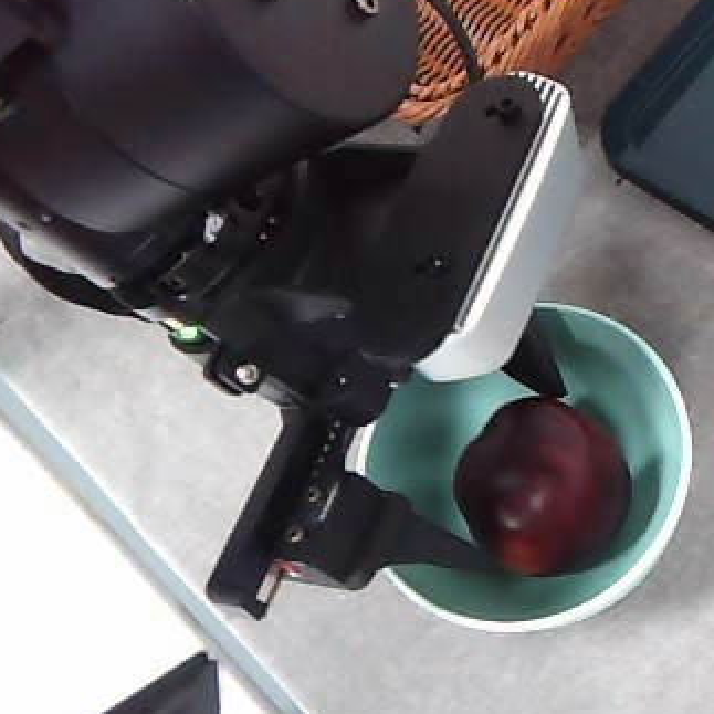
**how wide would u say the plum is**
5.8 cm.

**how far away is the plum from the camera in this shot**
32.5 cm.

